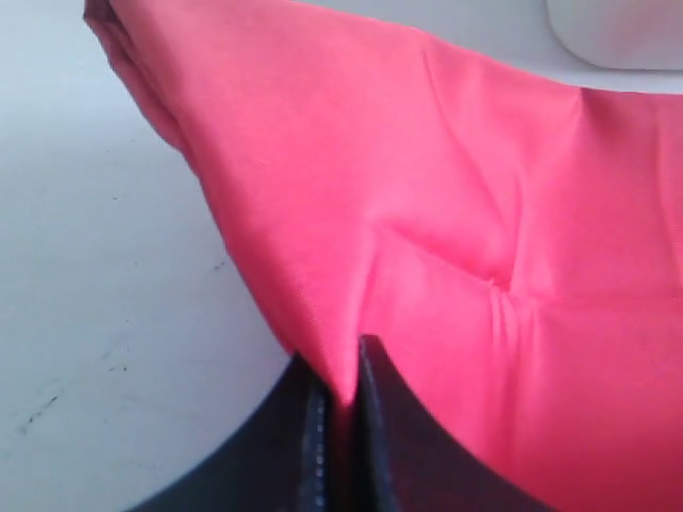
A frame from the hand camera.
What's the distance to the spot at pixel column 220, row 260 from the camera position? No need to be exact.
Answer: 12 inches
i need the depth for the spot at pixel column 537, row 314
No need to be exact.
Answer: 12 inches
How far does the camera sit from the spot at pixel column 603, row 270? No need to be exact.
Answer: 12 inches
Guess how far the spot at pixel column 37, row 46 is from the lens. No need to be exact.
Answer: 14 inches
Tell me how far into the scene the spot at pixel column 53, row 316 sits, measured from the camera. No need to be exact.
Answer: 12 inches
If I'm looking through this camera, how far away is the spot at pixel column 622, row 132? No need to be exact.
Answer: 14 inches
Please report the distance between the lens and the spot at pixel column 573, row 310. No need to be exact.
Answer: 12 inches
